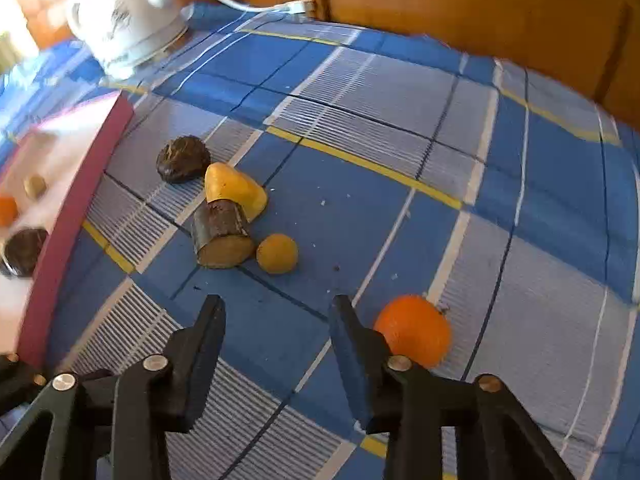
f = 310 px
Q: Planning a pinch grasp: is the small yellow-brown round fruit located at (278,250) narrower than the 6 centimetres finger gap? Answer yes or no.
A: Yes.
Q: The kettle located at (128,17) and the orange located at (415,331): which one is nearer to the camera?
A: The orange is nearer.
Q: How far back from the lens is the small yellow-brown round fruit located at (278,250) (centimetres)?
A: Somewhere near 17.6 centimetres.
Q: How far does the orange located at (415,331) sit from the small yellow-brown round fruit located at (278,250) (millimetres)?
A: About 86 millimetres.
